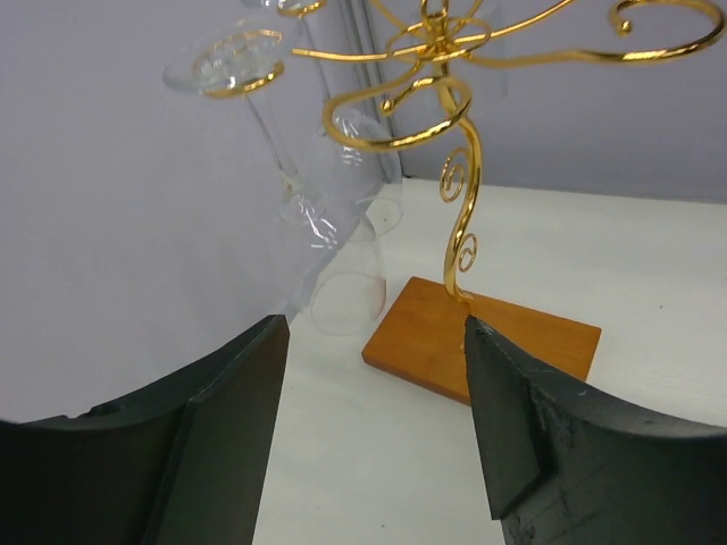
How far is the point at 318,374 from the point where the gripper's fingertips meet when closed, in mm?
361

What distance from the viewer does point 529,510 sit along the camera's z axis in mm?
84

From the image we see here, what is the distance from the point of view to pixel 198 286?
0.473 metres

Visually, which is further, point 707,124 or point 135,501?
point 707,124

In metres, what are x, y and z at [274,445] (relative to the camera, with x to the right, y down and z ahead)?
(-0.096, 0.174, 0.447)

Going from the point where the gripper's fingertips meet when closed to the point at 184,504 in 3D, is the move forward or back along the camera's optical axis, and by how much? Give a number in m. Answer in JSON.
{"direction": "back", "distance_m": 0.076}

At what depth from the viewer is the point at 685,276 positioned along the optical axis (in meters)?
0.468

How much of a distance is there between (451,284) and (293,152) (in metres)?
0.318

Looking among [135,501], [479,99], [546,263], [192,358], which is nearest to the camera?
[135,501]

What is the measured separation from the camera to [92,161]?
0.355m

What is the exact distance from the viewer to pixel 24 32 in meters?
0.301

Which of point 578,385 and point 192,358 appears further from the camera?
point 192,358

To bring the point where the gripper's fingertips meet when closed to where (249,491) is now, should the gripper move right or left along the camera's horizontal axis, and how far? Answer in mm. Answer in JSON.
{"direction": "left", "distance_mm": 31}

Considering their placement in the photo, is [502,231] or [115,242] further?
[502,231]

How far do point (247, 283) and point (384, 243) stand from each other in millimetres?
195

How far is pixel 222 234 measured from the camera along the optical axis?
1.610 feet

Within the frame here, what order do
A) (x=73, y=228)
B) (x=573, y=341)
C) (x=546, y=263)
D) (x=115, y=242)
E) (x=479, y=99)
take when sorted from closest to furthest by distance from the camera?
(x=73, y=228), (x=115, y=242), (x=573, y=341), (x=546, y=263), (x=479, y=99)

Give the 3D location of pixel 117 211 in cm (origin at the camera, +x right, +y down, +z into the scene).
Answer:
(-21.8, -5.3, 38.1)

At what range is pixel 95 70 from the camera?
345mm

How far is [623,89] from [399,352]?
433 millimetres

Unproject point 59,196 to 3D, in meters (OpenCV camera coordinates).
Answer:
(-0.238, -0.059, 0.337)

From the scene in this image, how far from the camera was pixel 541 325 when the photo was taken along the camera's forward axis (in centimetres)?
44.6

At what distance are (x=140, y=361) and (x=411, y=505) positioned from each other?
0.284 m

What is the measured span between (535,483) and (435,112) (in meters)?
0.679

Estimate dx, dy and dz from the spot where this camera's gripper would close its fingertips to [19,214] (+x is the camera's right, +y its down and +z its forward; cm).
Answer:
(-25.2, -6.2, 16.6)

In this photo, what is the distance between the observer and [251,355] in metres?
0.109

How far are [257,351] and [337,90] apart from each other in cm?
59.3
